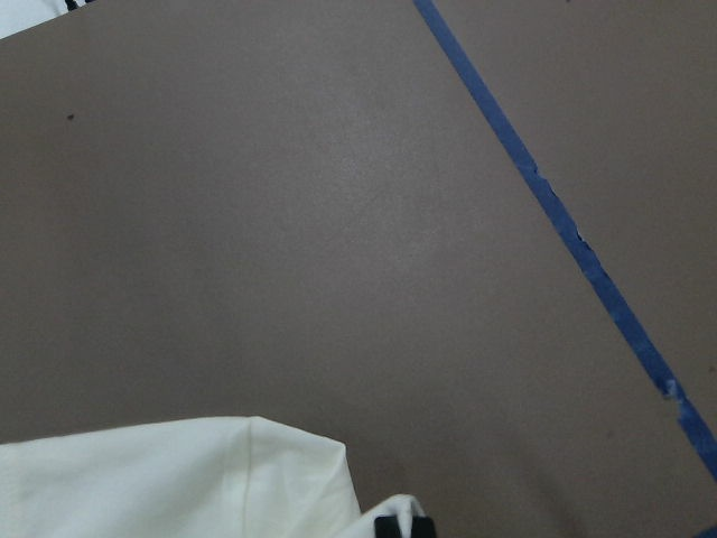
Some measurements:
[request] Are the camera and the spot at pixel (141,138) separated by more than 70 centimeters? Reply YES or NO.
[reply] NO
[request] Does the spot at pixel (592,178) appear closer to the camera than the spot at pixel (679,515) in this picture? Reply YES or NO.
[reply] NO
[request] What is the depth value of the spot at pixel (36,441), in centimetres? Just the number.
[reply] 23.8
